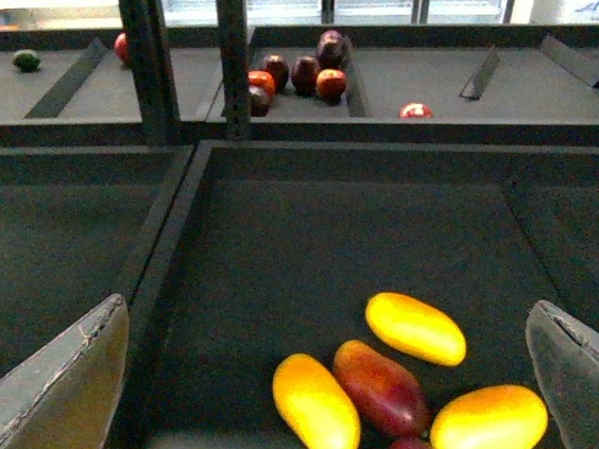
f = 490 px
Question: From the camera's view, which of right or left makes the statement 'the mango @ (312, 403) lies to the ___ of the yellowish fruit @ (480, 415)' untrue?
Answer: Right

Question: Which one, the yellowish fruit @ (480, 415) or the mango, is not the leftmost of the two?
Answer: The yellowish fruit

